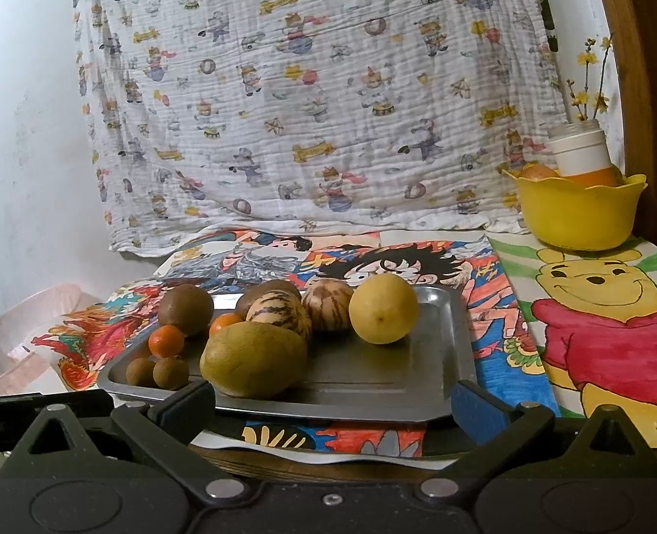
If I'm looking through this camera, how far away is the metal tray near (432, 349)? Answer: 27.0 cm
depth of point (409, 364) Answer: 25.7 cm
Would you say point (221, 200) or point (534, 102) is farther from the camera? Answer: point (221, 200)
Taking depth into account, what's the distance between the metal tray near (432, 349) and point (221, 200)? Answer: 53.0 cm
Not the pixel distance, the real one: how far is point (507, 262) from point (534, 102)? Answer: 30.7 cm
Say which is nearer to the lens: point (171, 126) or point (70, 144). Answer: point (171, 126)
